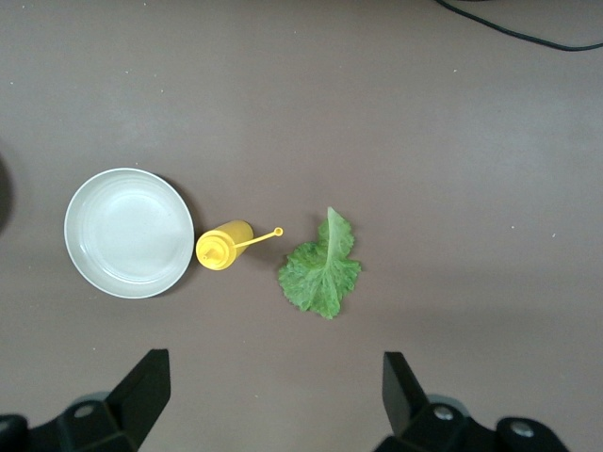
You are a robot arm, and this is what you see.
Query: Can you tell me how I should move the hand, sideways, vertically and forward or back, to get to the yellow squeeze bottle at pixel [222, 244] in millimetres?
Result: left by 78, up by 12, forward by 253
Query: What direction, left or right, puts the gripper in line with the green lettuce leaf at pixel [318, 275]?
Result: right
Query: What's the along-axis gap between the gripper tips and the green lettuce leaf at pixel [318, 275] in millimetres? Digits only.
Result: 375
